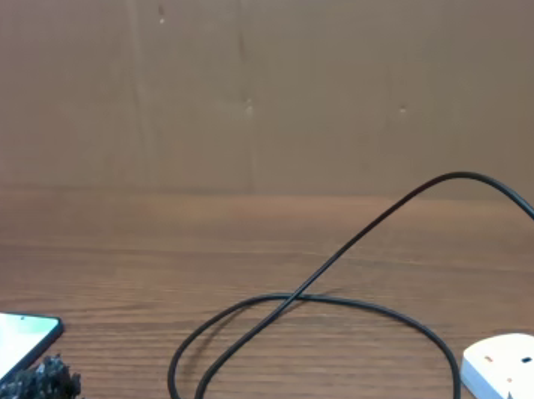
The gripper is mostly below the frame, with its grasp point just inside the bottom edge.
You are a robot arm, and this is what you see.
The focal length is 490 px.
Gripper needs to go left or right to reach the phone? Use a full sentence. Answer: Aligning the TCP with the phone requires a shift to the left.
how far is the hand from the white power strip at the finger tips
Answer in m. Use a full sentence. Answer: The gap between the jaw tips and the white power strip is about 0.264 meters.
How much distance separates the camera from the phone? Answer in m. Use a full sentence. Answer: The phone is at a depth of 0.377 meters.
